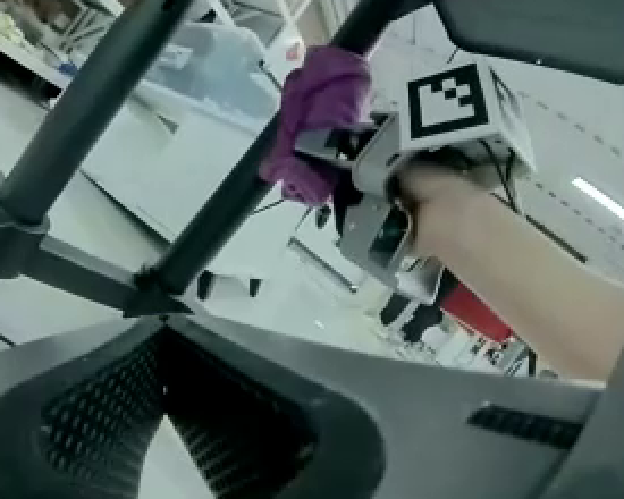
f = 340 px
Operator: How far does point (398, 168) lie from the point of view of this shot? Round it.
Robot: 25 centimetres
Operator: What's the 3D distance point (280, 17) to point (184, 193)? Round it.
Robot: 213 centimetres
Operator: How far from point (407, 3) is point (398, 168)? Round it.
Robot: 26 centimetres
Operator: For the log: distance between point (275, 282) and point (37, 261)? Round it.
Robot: 152 centimetres
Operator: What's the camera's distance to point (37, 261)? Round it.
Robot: 26 centimetres
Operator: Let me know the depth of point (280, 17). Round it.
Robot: 224 centimetres
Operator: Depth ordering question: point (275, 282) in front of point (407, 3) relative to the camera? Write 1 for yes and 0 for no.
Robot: 0
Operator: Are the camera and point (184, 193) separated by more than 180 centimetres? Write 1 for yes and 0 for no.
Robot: 0
